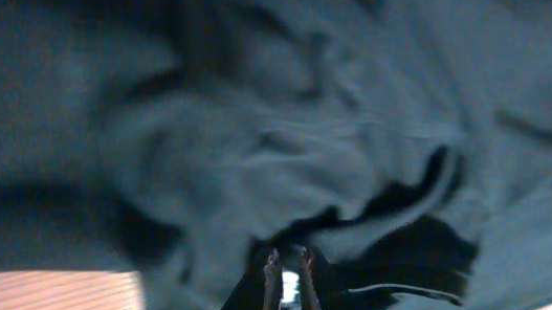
> How much distance separates the camera from the spot at (506, 219)? In centimetres, please.
24
> How much distance separates the camera from the spot at (468, 18)? In centimetres, please.
17
> How much distance separates the camera from the spot at (442, 193)? In centimetres, please.
21
> How much distance separates the camera from the spot at (72, 171)? In centimetres, please.
14
> How much distance separates the camera from the spot at (454, 218)? In centimetres, please.
22
> How much distance separates the camera from the spot at (63, 269)? In centimetres, please.
16
> From where this photo was taken, how far away is the spot at (35, 277)? In centimetres, please.
16
